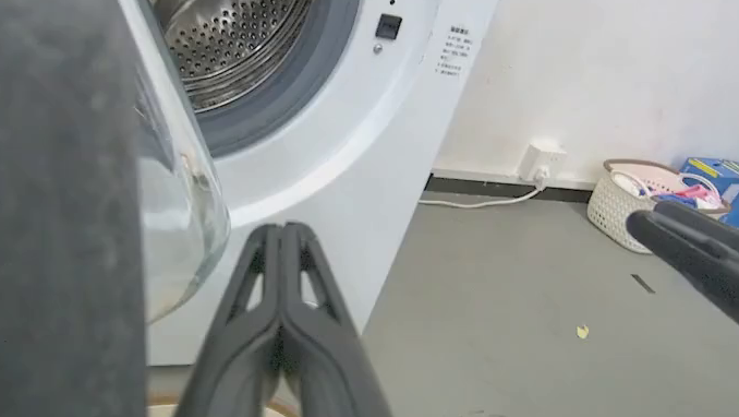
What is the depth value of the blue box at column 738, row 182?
approximately 146.3cm

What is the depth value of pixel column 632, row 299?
approximately 118.5cm

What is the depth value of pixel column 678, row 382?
approximately 98.8cm

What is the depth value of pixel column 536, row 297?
approximately 108.7cm

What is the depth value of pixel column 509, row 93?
approximately 126.3cm

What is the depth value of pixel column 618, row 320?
approximately 110.3cm

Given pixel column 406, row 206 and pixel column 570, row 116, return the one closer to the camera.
pixel column 406, row 206

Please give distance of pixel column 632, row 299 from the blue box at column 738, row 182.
approximately 54.1cm

